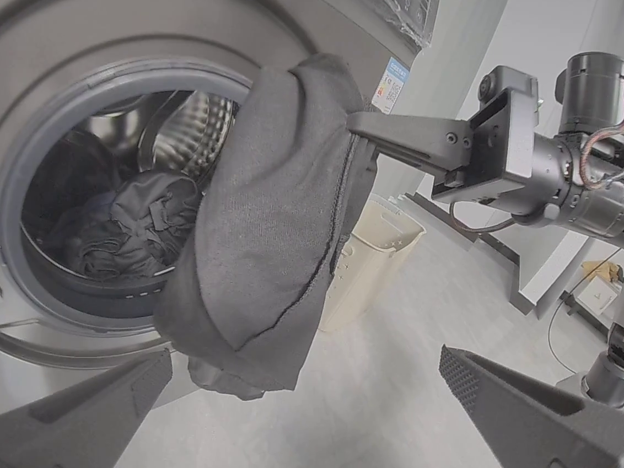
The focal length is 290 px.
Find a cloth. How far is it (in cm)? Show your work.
Pixel: (242, 299)
Edge pixels: (204, 197), (340, 249)
Size in pixels = sqrt((340 - 204)^2 + (249 - 197)^2) = 146 px
Actual size ≈ 8.1 cm
Depth = focal length * actual size / size in pixels = 290 * 8.1 / 146 = 16.1 cm
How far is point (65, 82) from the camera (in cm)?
14.9
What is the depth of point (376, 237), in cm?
107.1
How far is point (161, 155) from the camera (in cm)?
51.4
